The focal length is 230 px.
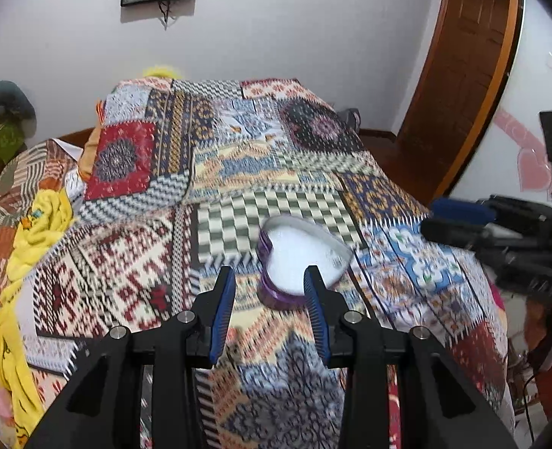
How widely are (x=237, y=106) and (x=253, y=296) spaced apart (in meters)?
0.618

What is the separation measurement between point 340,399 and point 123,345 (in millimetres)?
177

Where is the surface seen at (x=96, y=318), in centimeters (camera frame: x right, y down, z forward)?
(-17.5, 9.5, 16.5)

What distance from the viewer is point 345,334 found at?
2.89 inches

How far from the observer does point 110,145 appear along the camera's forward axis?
0.423 meters

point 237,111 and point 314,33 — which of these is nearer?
point 237,111

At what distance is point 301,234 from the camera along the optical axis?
10.05 inches

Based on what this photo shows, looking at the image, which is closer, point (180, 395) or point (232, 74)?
point (180, 395)

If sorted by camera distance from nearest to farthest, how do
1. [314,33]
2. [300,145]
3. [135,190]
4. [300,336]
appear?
[300,336], [135,190], [300,145], [314,33]

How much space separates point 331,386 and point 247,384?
0.071 metres

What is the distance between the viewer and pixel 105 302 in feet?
0.564

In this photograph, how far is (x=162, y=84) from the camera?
553mm

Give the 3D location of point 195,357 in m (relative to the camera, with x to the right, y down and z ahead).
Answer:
(-0.026, 0.043, 0.063)

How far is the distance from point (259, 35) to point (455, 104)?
153.5 centimetres

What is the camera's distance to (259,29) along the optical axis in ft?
3.281

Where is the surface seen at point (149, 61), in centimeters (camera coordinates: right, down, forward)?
(-70.7, -90.1, 91.9)

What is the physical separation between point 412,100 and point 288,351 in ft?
7.393

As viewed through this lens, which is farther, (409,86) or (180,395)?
(409,86)

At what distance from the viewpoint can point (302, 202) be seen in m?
0.317

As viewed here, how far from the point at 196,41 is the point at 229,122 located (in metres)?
0.920

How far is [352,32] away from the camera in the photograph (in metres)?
1.136

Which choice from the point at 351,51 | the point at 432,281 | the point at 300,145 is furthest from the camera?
the point at 351,51

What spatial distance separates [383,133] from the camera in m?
1.979
